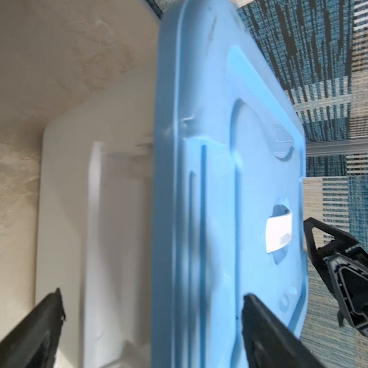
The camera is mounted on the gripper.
the lid near <210, 153> lateral displacement from the gripper axis - Right by 28 millimetres
gripper-frame up/down to the lid near <210, 153> - Up by 48 millimetres
TCP advance needed to reach the lid near <210, 153> - 37 millimetres
